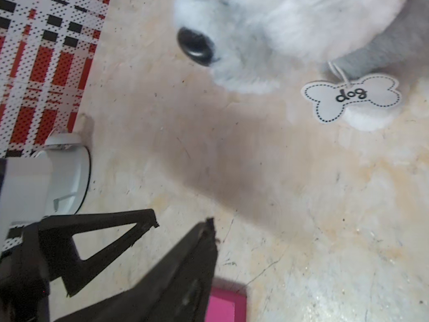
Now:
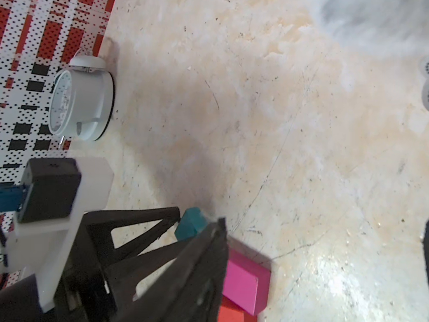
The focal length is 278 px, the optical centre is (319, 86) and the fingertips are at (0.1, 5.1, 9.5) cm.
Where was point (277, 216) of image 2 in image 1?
[247, 244]
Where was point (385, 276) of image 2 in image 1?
[336, 270]
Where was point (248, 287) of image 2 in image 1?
[226, 314]
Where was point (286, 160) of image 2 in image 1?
[250, 192]
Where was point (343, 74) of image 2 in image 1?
[288, 111]
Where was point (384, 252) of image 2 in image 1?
[333, 250]
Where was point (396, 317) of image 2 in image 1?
[348, 303]
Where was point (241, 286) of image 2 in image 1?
[219, 315]
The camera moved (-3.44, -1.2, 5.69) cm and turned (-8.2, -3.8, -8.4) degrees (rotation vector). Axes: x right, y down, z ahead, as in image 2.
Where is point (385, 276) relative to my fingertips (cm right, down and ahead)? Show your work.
In image 1: (336, 270)
Lens distortion: small
Corrected for the turn = (336, 270) rotated by (8.2, 3.8, 8.4) degrees = (330, 220)
Parallax in y = 220 - 276 = -56 px
Pixels from centre = 220 - 86 = 134 px
Depth = (focal length * move down - pixels from centre * move ahead) / parallax = (278 * (-1.2) - 134 * 5.69) / (-56) = (-333.6 - 762.46) / (-56) = -1096.06 / (-56) = 19.6 cm
Right of the camera: about 4.6 cm
Down from the camera: about 12.5 cm
Offset = (right, down, depth) - fingertips = (4.6, 12.5, 19.6) - (0.1, 5.1, 9.5) = (4.5, 7.4, 10.1) cm
Would the fingertips close on that exact spot? no
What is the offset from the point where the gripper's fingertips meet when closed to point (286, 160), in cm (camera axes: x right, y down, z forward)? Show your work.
In image 1: (250, 192)
Lens distortion: small
Corrected for the turn = (250, 192) rotated by (8.2, 3.8, 8.4) degrees = (261, 138)
Parallax in x = 261 - 286 = -25 px
Pixels from centre = 261 - 319 = -58 px
Depth = (focal length * move right - pixels from centre * move ahead) / parallax = (278 * (-3.44) - (-58) * 5.69) / (-25) = (-956.32 - (-330.02)) / (-25) = -626.3 / (-25) = 25.1 cm
Right of the camera: about -3.0 cm
Down from the camera: about 6.2 cm
Offset = (right, down, depth) - fingertips = (-3.0, 6.2, 25.1) - (0.1, 5.1, 9.5) = (-3.1, 1.1, 15.6) cm
Would the fingertips close on that exact spot? no
